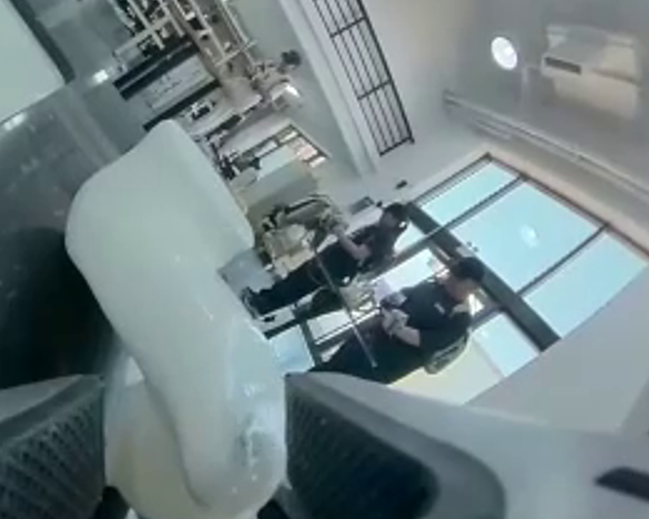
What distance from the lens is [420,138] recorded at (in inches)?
314.61

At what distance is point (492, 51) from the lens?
6.129m

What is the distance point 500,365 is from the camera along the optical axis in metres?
5.220

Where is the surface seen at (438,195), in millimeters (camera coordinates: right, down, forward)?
(2157, -1143, 7279)

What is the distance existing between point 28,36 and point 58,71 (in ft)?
0.160

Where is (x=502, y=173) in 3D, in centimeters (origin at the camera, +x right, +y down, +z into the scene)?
(341.4, -150.2, 714.2)

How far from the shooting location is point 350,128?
7246mm

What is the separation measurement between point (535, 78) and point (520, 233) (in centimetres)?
286.5

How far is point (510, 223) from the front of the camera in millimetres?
6432

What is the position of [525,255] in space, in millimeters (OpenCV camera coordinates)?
(3135, 11, 5997)

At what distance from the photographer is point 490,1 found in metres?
6.194

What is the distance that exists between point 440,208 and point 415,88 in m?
2.568

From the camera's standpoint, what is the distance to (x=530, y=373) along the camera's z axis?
178.34 inches

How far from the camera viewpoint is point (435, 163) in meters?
7.536

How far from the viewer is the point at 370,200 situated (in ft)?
24.424

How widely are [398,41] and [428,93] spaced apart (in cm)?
138.7
